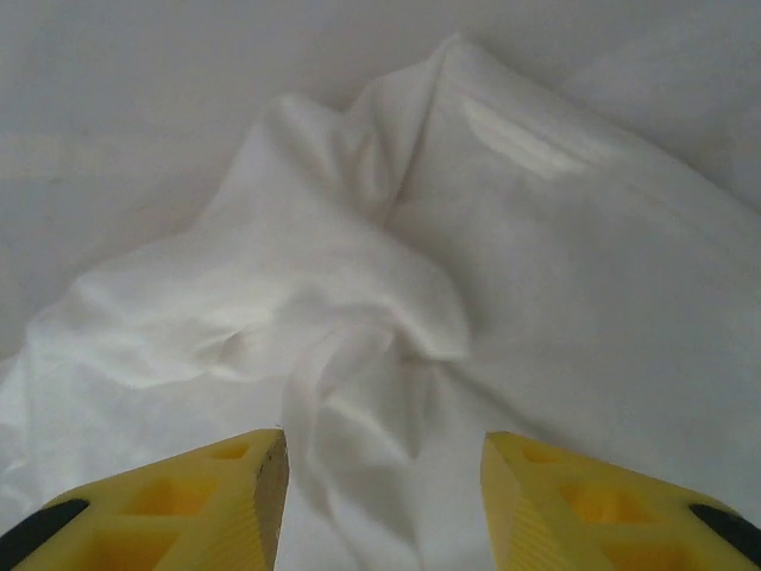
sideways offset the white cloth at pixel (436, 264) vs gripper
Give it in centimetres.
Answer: 1.7 centimetres right.
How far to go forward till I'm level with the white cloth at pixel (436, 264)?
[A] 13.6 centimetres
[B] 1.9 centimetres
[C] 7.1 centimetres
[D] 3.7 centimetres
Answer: C
